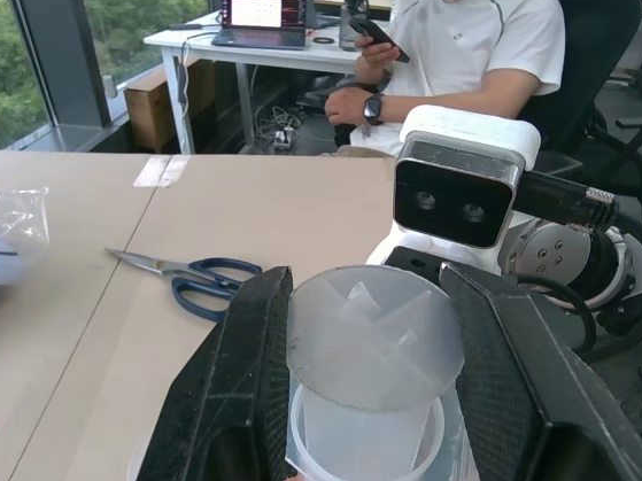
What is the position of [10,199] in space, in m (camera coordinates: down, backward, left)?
(-0.037, -0.409, 0.279)

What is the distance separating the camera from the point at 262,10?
1.446m

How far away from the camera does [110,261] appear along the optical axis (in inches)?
18.29

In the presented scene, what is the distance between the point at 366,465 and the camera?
115mm

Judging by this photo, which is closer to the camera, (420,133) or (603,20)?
(420,133)

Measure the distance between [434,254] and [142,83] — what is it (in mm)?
1497

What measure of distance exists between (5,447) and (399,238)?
0.975 ft

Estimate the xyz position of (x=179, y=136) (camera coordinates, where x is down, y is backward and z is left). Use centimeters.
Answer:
(-34.7, -152.7, 47.0)

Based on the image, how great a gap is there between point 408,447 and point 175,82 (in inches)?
57.82

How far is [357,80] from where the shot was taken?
114.8 cm

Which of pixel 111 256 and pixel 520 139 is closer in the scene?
pixel 520 139

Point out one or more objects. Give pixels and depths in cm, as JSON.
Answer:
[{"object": "laptop", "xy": [263, 6], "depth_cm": 144.2}, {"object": "desk chair", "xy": [601, 46], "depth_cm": 90.4}, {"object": "person", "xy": [464, 46], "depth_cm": 99.2}]

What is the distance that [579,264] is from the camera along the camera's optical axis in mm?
265

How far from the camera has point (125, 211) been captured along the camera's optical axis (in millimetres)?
545

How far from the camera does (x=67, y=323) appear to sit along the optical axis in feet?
1.283

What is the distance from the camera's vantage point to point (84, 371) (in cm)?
35.2

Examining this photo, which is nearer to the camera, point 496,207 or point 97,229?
point 496,207

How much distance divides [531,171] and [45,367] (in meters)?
0.370
